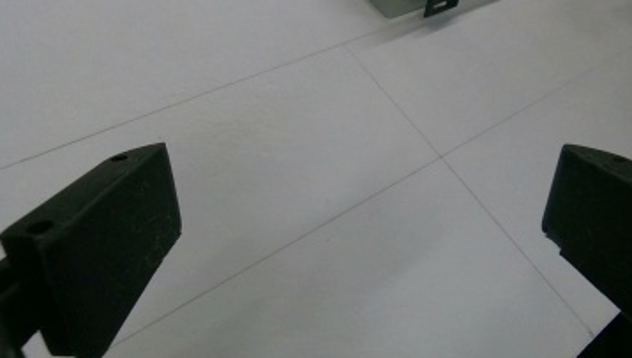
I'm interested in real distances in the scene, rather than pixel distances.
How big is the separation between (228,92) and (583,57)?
9.46 inches

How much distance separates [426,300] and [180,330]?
0.101 meters

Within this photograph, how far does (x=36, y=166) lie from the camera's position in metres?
0.173

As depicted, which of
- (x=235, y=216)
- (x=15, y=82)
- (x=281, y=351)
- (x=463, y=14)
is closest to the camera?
(x=281, y=351)

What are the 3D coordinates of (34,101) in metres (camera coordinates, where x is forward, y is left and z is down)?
(0.190, 0.134, -0.037)

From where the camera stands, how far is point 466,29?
0.842 feet

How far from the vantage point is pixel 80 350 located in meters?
0.064

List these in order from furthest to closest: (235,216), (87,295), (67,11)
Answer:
(67,11)
(235,216)
(87,295)

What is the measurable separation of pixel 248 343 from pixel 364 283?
0.175 feet

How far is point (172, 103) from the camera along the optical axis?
0.199 m

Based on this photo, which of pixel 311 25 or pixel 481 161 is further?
pixel 311 25

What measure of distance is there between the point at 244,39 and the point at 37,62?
0.104 m

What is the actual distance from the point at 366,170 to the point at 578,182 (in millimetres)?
115

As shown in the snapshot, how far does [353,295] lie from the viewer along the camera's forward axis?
0.160m

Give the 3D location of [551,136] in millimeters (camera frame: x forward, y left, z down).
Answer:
(218, -139, -25)

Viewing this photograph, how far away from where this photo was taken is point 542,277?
0.174 meters

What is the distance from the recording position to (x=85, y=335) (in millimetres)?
65

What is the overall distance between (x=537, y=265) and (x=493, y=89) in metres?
0.111

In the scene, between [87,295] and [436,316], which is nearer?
[87,295]

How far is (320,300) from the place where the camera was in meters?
0.158

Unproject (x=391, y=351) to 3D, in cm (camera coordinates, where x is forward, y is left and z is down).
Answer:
(15.1, -3.0, 7.0)

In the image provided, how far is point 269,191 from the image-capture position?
0.180m

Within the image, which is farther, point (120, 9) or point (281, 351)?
point (120, 9)
